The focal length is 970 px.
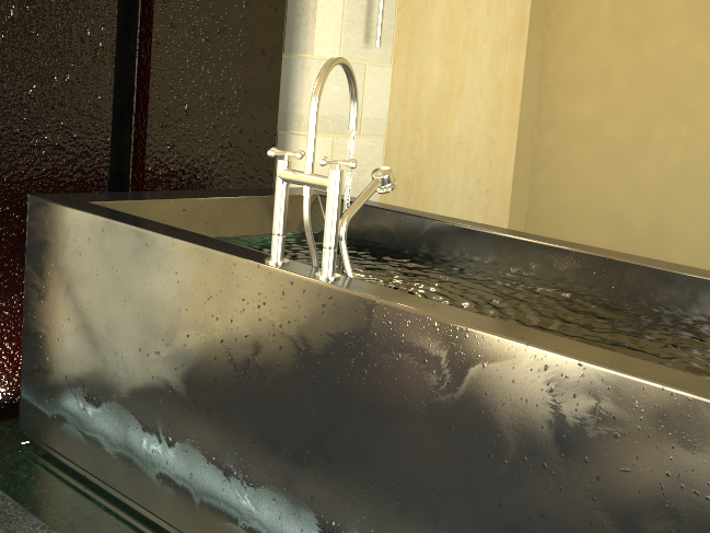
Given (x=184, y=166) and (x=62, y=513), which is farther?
(x=184, y=166)

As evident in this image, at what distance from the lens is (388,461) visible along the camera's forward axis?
74.1 inches

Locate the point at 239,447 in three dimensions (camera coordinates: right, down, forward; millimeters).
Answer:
(-258, 402, 2213)

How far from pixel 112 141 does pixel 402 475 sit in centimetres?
219

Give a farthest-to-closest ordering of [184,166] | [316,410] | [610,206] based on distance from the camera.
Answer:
[610,206]
[184,166]
[316,410]

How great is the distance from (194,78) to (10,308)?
1006 mm

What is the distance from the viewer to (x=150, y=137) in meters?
3.40

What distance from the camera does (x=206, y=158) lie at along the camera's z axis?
3580mm

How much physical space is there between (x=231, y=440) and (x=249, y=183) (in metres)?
1.68

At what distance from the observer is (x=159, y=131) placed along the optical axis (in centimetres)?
342

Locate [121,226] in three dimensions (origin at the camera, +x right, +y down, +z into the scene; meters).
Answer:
(-0.59, -0.10, 2.49)

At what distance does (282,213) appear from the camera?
6.92ft

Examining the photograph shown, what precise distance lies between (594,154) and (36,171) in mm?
3202

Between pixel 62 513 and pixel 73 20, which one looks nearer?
pixel 62 513

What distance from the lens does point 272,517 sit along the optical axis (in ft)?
7.04

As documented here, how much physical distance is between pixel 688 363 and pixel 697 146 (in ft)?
10.4

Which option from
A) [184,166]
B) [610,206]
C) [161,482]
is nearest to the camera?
[161,482]

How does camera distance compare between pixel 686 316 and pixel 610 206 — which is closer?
pixel 686 316

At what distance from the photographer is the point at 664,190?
16.5 feet

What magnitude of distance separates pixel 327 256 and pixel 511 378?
20.6 inches

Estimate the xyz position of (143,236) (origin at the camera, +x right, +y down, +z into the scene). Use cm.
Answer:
(-52, -7, 242)

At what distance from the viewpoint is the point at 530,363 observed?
5.34 ft

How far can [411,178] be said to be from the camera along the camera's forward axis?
16.0 ft
